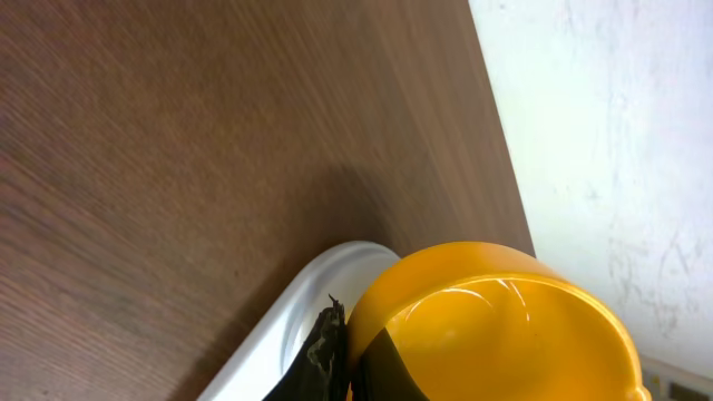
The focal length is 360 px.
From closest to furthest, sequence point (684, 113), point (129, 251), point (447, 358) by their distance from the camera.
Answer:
point (447, 358)
point (129, 251)
point (684, 113)

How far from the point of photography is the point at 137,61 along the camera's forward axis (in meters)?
0.19

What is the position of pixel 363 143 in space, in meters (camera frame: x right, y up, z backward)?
(0.005, 0.049, -0.309)

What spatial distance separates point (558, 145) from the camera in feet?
1.48

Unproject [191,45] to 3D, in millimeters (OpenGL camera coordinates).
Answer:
(-95, 89, -205)

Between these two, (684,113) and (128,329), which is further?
(684,113)

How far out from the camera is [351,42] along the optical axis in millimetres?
286

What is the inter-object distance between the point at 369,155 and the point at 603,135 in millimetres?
287

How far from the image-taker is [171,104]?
0.20 m

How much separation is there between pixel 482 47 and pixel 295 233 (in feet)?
1.03

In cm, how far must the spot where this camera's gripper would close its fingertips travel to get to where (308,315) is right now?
16.0

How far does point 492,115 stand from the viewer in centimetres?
46.1

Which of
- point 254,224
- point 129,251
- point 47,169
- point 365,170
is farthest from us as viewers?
point 365,170

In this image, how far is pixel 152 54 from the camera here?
19.2cm

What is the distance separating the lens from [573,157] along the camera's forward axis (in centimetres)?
45.1

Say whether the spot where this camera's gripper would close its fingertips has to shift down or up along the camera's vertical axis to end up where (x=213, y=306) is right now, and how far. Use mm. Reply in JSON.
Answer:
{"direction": "down", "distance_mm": 35}

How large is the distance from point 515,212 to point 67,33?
0.54 meters

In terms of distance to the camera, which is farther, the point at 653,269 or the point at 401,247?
the point at 653,269

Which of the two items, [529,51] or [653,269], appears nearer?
[529,51]

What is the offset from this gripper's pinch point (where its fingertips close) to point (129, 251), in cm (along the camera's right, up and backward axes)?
(-12.3, 0.6, -10.1)

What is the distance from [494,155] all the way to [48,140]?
1.480 ft

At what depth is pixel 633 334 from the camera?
25.05 inches

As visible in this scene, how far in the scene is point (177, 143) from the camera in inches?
8.13

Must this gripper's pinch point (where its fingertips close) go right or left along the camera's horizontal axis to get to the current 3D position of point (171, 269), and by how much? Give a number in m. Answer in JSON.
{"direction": "left", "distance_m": 0.109}

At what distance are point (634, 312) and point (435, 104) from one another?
1.715 ft

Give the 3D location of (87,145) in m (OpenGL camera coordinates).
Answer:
(-0.134, 0.028, -0.177)

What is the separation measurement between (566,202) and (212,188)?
480 mm
